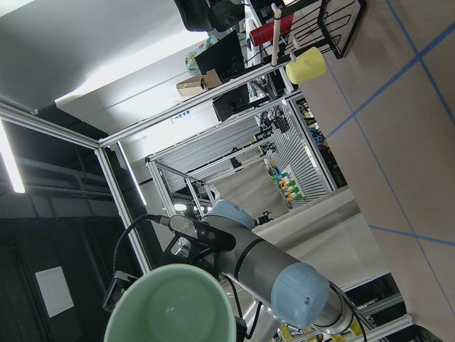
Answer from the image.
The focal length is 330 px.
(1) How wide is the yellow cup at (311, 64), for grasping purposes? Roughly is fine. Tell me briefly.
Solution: Around 7 centimeters, I'd say.
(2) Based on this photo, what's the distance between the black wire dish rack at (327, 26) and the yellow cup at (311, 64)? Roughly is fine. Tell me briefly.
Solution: Straight line: 16 centimeters.
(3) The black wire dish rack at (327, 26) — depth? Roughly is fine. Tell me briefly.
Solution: 90 centimeters from the camera.
